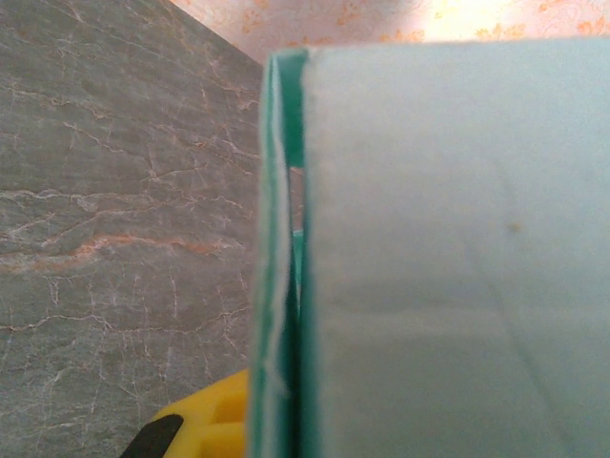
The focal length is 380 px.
Q: For this image, determine the depth of the spot at (71, 289). Roughly is fine.
A: 18 centimeters
Q: ok so the spot at (109, 293) and the spot at (421, 304), which one is further away from the camera in this shot
A: the spot at (109, 293)
Q: Work out how far the spot at (53, 210) is from the camera's viewpoint. Roughly is fine.
A: 19 centimeters
Q: Not the pixel distance, the real one: how far is the spot at (421, 304) from the spot at (71, 289)? Roughly is fine.
A: 18 centimeters
Q: Camera-to-spot at (97, 180) range? Roughly is fine.
A: 22 centimeters
Q: What's the straight distance from the spot at (119, 317) over to the spot at (97, 180)? Roughly is fine.
A: 8 centimeters
Q: What is the distance between the camera and the spot at (124, 391)? Roughly is fine.
A: 17 centimeters
